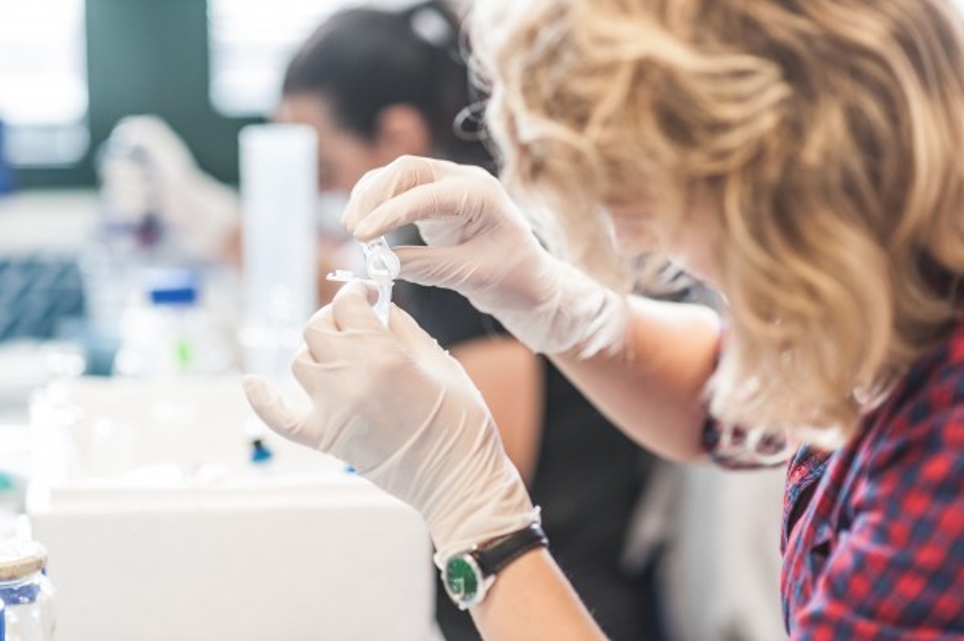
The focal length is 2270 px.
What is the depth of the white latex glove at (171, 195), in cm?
256.4
